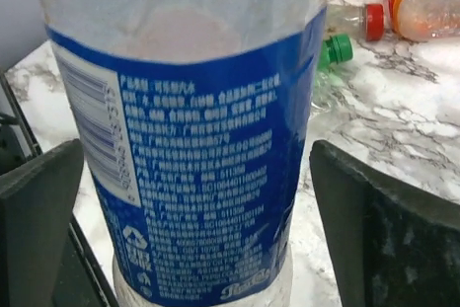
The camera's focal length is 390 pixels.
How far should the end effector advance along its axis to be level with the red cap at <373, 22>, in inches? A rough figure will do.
10
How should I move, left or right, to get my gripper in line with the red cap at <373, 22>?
right
